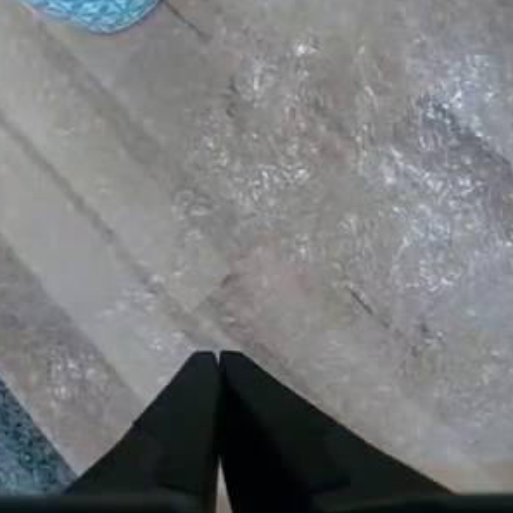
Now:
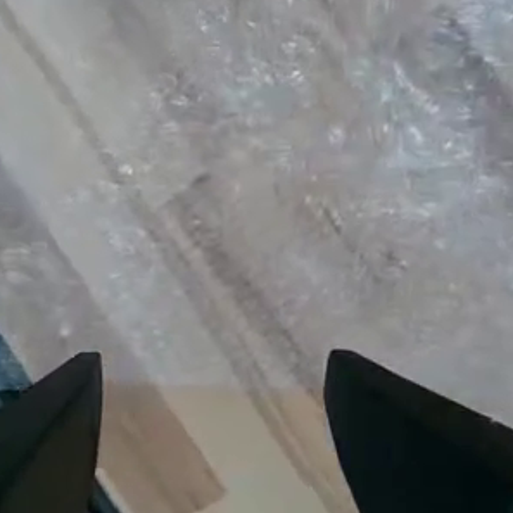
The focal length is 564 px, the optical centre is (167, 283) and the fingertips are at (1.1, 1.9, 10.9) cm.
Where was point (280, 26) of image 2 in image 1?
[282, 134]
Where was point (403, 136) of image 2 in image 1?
[414, 214]
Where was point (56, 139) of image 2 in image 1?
[91, 259]
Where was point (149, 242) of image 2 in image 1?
[187, 343]
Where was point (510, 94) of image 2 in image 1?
[508, 162]
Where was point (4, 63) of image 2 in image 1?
[38, 198]
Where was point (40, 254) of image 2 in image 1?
[87, 367]
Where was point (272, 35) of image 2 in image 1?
[275, 142]
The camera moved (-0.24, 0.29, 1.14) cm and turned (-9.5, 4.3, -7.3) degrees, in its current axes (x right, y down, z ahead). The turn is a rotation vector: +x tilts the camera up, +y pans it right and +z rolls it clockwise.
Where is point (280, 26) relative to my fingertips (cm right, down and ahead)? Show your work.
In image 1: (282, 134)
Lens distortion: small
Without the rotation = (282, 134) rotated by (9.5, -4.3, 7.3) degrees = (269, 46)
Disparity in y = 46 - 26 = 20 px
Pixels from centre = 46 - 283 = -237 px
Depth = (focal length · move down - pixels from centre · move ahead) / disparity = (564 · 0.29 - (-237) · 1.14) / 20 = (163.56 - (-270.18)) / 20 = 433.74 / 20 = 21.7 cm
Right of the camera = (x - centre x) · depth / focal length = (280 - 167) · 21.7 / 564 = 4.3 cm
Down from the camera = (y - centre y) · depth / focal length = (26 - 283) · 21.7 / 564 = -9.9 cm
Offset = (right, down, depth) - fingertips = (4.3, -9.9, 21.7) - (1.1, 1.9, 10.9) = (3.2, -11.8, 10.8) cm
Between the fingers? no
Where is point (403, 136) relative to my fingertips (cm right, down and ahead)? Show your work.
In image 1: (414, 214)
Lens distortion: small
Without the rotation = (414, 214) rotated by (9.5, -4.3, 7.3) degrees = (384, 150)
Disparity in x = 384 - 403 = -19 px
Pixels from centre = 384 - 167 = 217 px
Depth = (focal length · move right - pixels from centre · move ahead) / disparity = (564 · (-0.24) - 217 · 1.14) / (-19) = (-135.36 - 247.38) / (-19) = -382.74 / (-19) = 20.1 cm
Right of the camera = (x - centre x) · depth / focal length = (403 - 167) · 20.1 / 564 = 8.4 cm
Down from the camera = (y - centre y) · depth / focal length = (136 - 283) · 20.1 / 564 = -5.2 cm
Offset = (right, down, depth) - fingertips = (8.4, -5.2, 20.1) - (1.1, 1.9, 10.9) = (7.3, -7.1, 9.2) cm
Between the fingers? no
